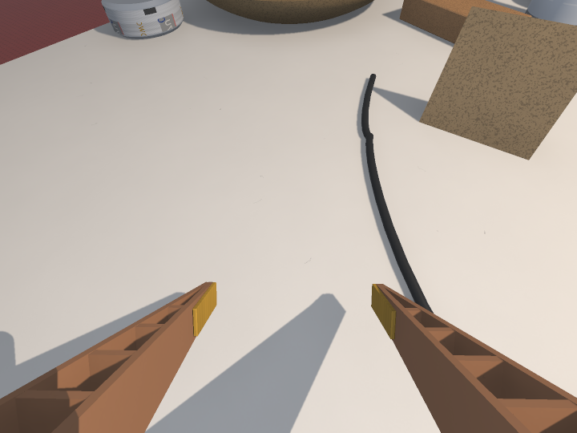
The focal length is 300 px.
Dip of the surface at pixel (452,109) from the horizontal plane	65°
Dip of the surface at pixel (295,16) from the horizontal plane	37°
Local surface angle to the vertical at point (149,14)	0°
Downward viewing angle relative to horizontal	53°
